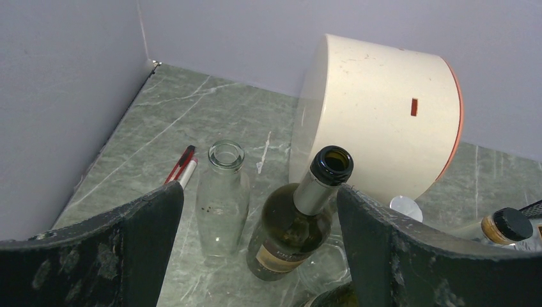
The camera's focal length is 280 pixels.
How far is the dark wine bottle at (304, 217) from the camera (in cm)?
28.0
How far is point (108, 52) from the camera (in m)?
0.484
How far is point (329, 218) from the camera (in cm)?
28.0
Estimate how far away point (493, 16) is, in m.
0.448
